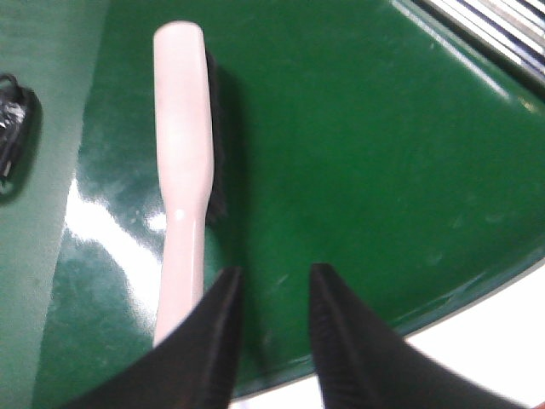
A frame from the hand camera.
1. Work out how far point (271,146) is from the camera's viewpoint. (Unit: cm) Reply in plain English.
Looking through the camera, point (271,146) is about 33.3 cm away.
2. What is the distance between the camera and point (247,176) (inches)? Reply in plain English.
The z-distance from the camera to point (247,176) is 12.8 in.
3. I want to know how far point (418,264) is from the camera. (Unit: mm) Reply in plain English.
The range from the camera to point (418,264) is 297 mm.
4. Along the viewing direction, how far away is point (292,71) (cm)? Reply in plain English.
The z-distance from the camera to point (292,71) is 35.6 cm.
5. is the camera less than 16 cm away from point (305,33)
no
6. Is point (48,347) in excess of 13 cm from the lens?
yes
